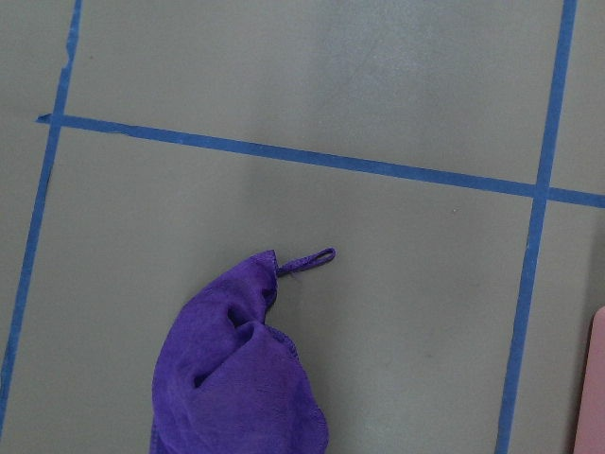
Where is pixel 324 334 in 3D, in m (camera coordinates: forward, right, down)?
(0.346, 0.017, 0.086)

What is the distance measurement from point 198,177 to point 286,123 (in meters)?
0.085

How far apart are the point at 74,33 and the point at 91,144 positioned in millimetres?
99

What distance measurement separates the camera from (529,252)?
1.096 feet

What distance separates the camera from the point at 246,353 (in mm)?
278

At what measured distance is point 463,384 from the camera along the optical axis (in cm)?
33.4

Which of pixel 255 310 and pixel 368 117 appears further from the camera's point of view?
pixel 368 117

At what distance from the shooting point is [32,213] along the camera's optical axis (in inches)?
14.64

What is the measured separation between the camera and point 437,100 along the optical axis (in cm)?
34.6

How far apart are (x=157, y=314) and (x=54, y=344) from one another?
0.303ft

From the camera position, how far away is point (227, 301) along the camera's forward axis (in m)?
0.312

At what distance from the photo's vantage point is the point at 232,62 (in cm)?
36.3

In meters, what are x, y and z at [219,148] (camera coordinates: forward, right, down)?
(0.360, -0.069, -0.063)

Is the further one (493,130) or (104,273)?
(104,273)

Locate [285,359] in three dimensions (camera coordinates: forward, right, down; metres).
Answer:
(0.307, -0.013, 0.094)

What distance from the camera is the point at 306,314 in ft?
1.143

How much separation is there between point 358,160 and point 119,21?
0.779 ft

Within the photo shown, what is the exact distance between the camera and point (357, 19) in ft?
1.166

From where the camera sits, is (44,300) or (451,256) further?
(44,300)

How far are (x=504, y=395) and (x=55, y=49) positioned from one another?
0.465 m

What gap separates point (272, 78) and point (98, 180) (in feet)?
0.555
